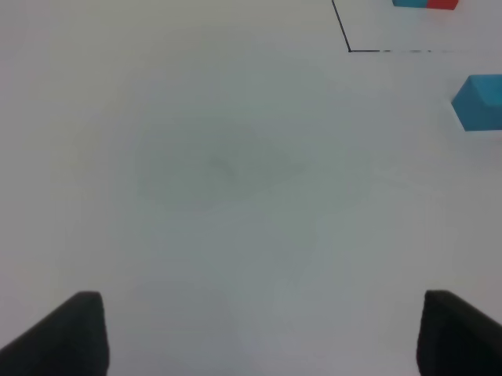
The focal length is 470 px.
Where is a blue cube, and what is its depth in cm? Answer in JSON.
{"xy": [478, 102], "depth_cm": 44.7}
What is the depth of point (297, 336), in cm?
33.4
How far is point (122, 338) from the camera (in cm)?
9.9
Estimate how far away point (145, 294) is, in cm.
33.9
